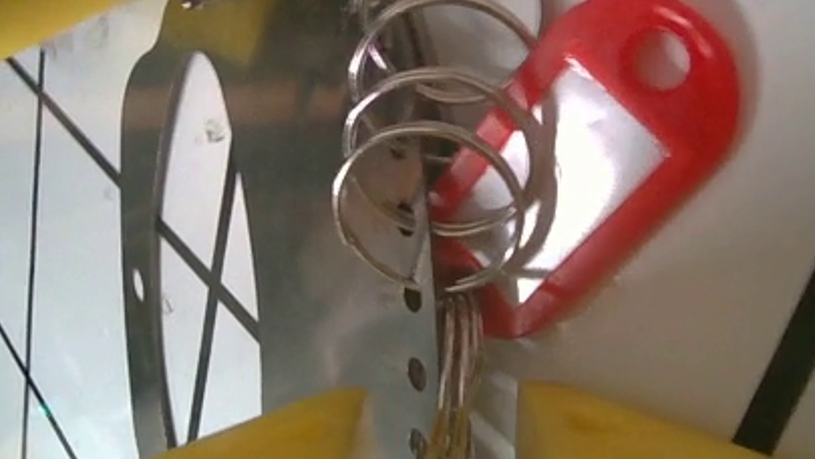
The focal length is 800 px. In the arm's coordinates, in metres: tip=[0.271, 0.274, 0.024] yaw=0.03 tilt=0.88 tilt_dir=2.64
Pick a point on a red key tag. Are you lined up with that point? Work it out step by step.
Red key tag: at (636, 139)
Going straight down, the gripper lands at: (522, 393)
Error right in the picture ≈ 0.018 m
Error up in the picture ≈ 0.033 m
Picture right, in the arm's axes = (cos(yaw), sin(yaw)) = (cos(0.03), sin(0.03)) = (1.000, 0.030)
Picture up, in the arm's axes = (-sin(yaw), cos(yaw)) = (-0.030, 1.000)
Move = error right · picture right + error up · picture up = 0.018 · (1.000, 0.030) + 0.033 · (-0.030, 1.000) = (0.017, 0.034) m
New position = tip + move = (0.271, 0.274) + (0.017, 0.034) = (0.288, 0.308) m
Distance to move = √(0.017² + 0.034²) = 0.038 m
Lined up (within 0.02 m)? 0.038 ≥ 0.02, so no
